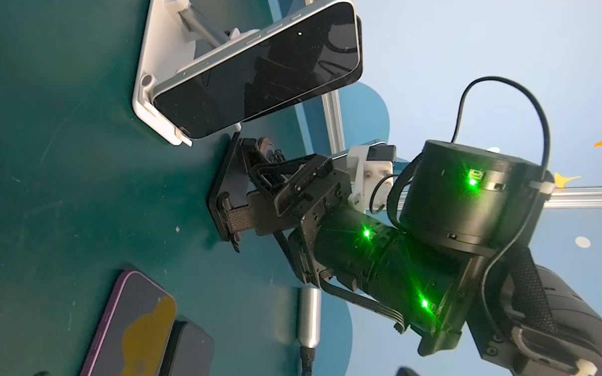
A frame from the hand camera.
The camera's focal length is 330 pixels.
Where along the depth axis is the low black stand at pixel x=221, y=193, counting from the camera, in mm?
~340 millimeters

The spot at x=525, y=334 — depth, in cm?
~22.3 centimeters

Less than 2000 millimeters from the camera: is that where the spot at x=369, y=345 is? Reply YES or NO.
YES

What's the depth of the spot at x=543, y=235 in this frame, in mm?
~986 millimeters

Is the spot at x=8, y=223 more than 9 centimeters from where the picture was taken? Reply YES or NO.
YES

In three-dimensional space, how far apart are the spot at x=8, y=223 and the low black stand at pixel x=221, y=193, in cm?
~21.4 centimeters

